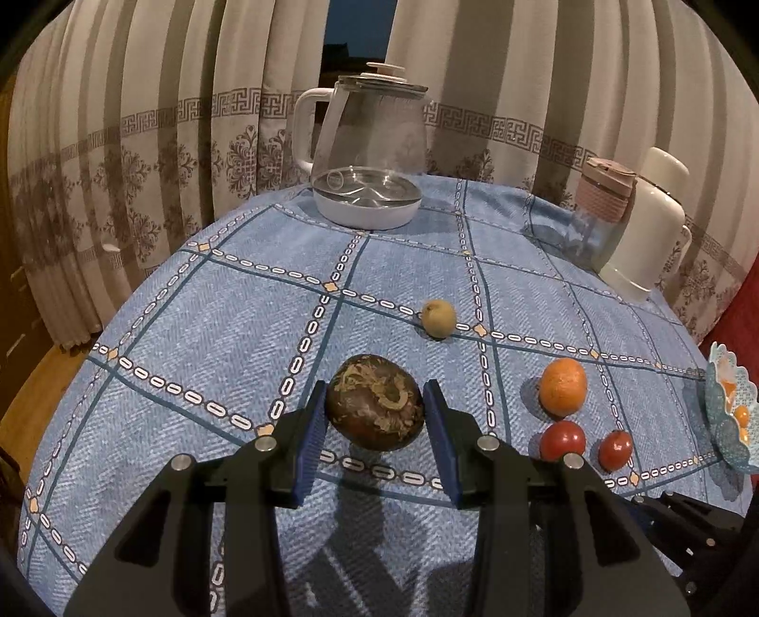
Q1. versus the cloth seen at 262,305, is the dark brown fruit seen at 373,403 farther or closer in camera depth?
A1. closer

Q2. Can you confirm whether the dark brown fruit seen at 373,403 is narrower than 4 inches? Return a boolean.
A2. true

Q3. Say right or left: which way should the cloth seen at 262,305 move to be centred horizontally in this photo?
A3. right

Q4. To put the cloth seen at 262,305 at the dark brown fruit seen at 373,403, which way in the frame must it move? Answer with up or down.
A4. down

